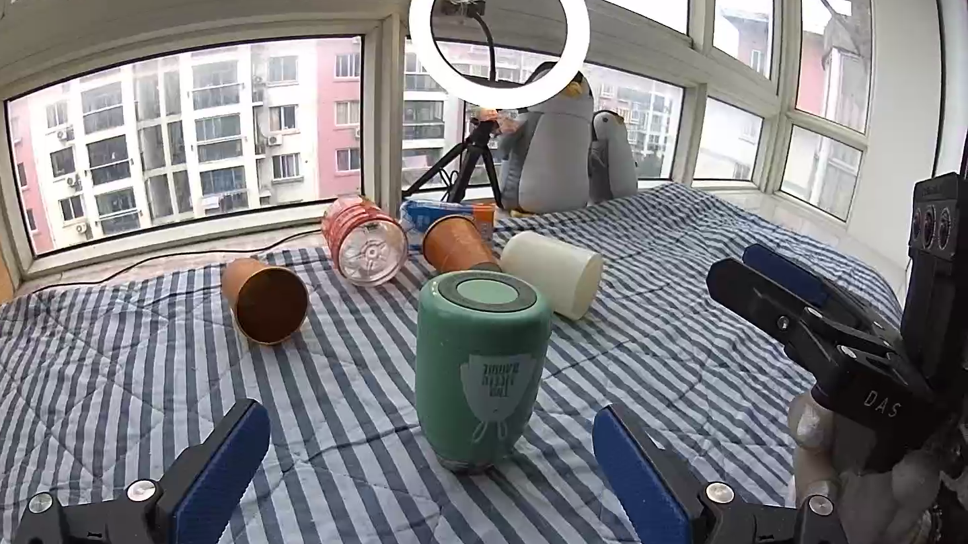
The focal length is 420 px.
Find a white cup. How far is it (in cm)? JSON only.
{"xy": [566, 272], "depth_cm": 39.6}
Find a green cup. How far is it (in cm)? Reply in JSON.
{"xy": [484, 323], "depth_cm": 20.2}
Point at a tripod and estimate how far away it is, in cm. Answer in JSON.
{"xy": [472, 147], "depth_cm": 62.5}
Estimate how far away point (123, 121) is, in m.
0.485
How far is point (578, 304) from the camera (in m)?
0.403
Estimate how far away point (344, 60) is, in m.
0.602
